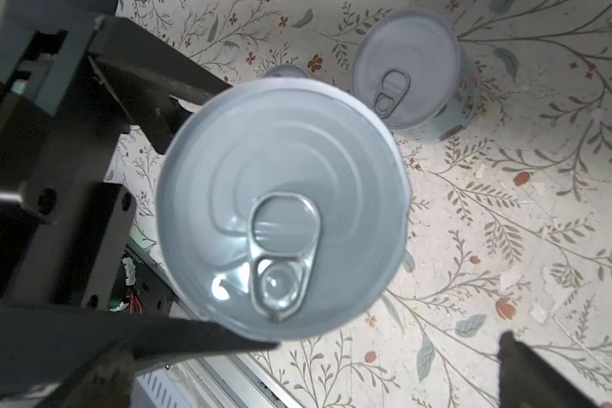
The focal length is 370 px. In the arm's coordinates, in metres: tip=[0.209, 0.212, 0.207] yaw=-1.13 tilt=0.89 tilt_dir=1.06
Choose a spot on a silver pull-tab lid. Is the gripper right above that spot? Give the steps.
Silver pull-tab lid: pixel (280, 270)
Spot straight below the gripper: (482, 284)
Error right in the picture ≈ -0.009 m
Error up in the picture ≈ 0.021 m
Picture right, in the arm's axes = (cos(yaw), sin(yaw)) = (cos(-1.13), sin(-1.13)) = (0.427, -0.904)
Picture up, in the arm's axes = (-sin(yaw), cos(yaw)) = (0.904, 0.427)
Move = error right * picture right + error up * picture up = -0.009 * (0.427, -0.904) + 0.021 * (0.904, 0.427) = (0.015, 0.017) m
Target = tip + move = (0.209, 0.212) + (0.015, 0.017) = (0.224, 0.229) m
Distance to move = sqrt(0.015^2 + 0.017^2) = 0.023 m
Lined up (within 0.02 m)? 0.023 >= 0.02, so no
